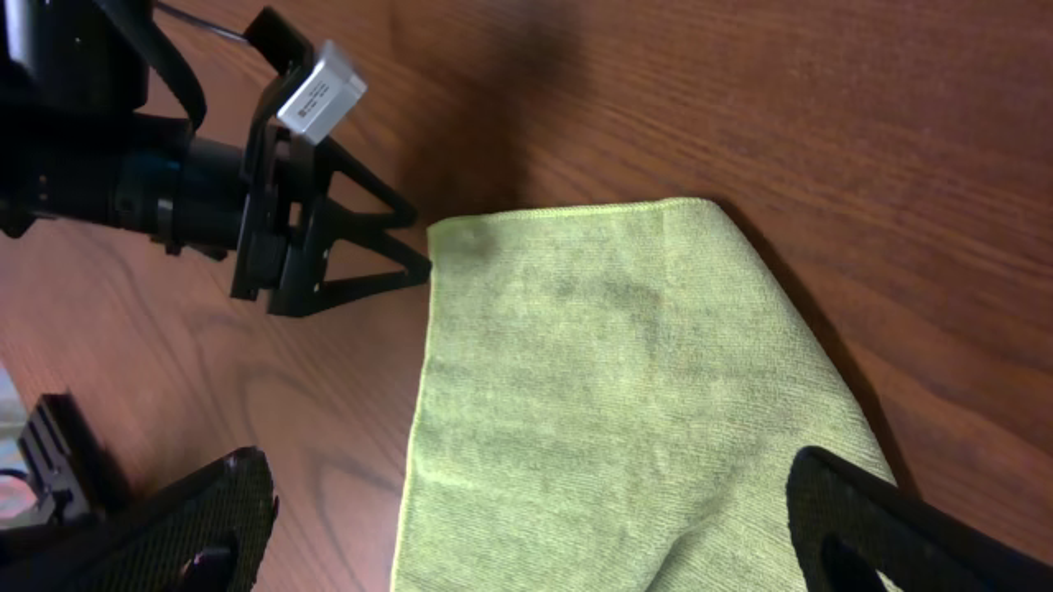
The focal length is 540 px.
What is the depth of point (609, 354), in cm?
29.6
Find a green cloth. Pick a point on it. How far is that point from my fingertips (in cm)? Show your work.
Where the fingertips would meet: at (520, 489), depth ~ 9.5 cm
Green cloth: at (634, 387), depth ~ 28.5 cm
Ahead = object depth - fingertip depth = 28.5 - 9.5 = 19.0 cm
Right of the fingertips ~ 6.0 cm
Down from the fingertips ~ 1.5 cm
Straight-line distance = sqrt(ahead**2 + right**2 + down**2) = sqrt(19.0**2 + 6.0**2 + 1.5**2) = 20.0 cm
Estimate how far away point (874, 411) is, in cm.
23.5
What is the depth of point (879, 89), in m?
0.260
